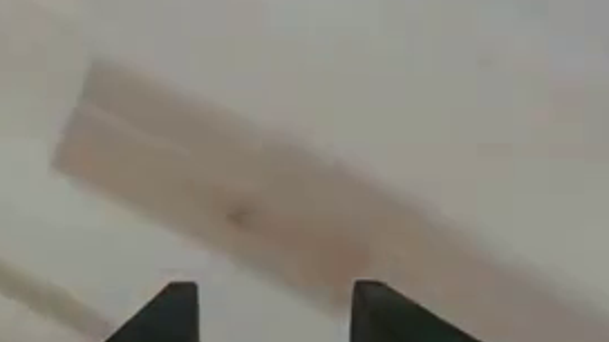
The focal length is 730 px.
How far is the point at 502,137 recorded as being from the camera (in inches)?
8.52

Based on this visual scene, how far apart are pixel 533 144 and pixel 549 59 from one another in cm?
2.4

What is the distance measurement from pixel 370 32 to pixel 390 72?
0.013m

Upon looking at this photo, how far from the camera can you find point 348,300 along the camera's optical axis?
0.222 meters

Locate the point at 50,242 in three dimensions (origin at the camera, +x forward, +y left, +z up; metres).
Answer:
(0.218, 0.079, -0.022)

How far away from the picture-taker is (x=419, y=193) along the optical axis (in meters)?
0.218

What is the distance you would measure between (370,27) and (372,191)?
0.153 feet

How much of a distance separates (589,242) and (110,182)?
141mm

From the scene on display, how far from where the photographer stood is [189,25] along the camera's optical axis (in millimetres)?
211

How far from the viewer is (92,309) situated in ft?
0.726

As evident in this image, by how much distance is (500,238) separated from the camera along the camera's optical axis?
220 mm

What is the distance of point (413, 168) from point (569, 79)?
0.160 feet

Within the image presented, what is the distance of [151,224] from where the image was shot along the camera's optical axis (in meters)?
0.218

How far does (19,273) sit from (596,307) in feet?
0.571

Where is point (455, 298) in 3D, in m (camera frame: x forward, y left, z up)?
(0.222, -0.044, -0.038)

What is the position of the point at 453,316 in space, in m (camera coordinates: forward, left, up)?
(0.223, -0.043, -0.043)

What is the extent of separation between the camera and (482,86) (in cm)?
21.5

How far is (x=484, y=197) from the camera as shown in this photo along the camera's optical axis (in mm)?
219
